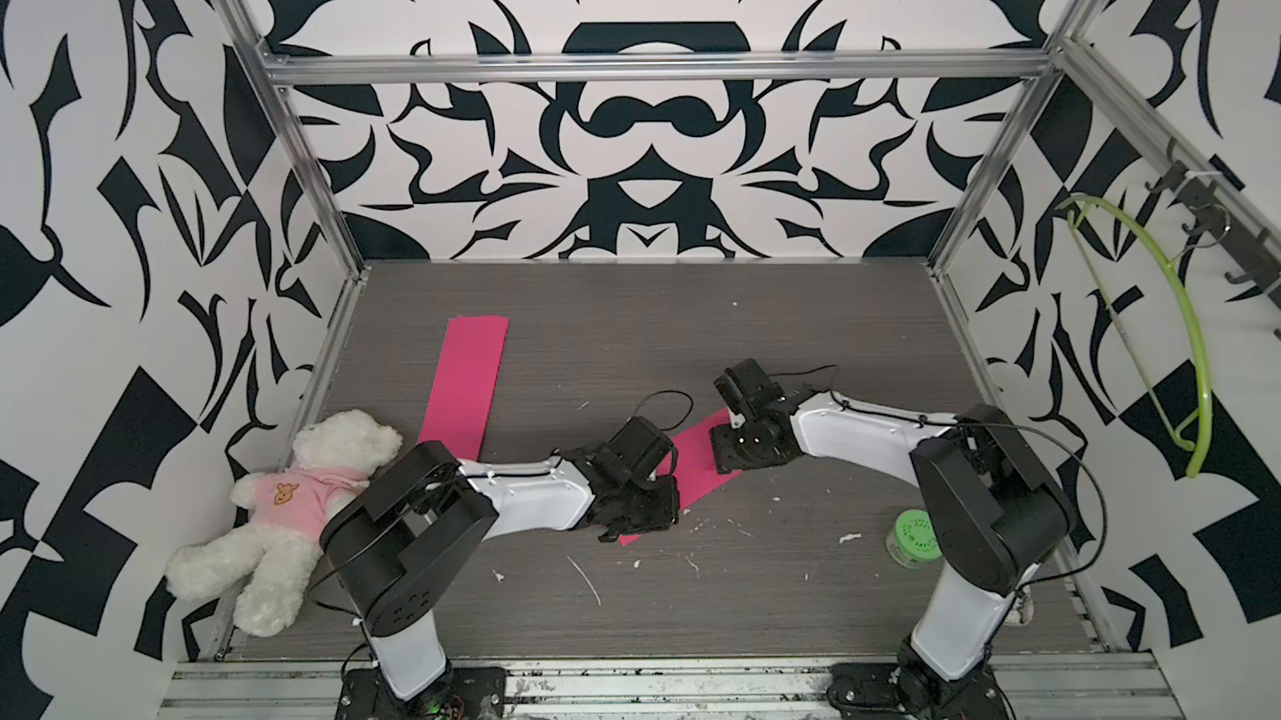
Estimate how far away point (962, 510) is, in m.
0.486
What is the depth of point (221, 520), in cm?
84.3
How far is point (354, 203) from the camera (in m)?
1.157
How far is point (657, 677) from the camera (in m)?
0.782
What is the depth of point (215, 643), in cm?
84.4
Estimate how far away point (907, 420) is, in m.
0.574
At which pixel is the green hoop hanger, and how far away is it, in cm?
(1069, 206), 90.9 cm
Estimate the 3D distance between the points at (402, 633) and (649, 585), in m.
0.432
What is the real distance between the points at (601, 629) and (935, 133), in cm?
95.7
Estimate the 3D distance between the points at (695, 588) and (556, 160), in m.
0.735
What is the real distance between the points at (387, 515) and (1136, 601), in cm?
95.0
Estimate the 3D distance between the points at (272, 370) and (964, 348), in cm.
121.5
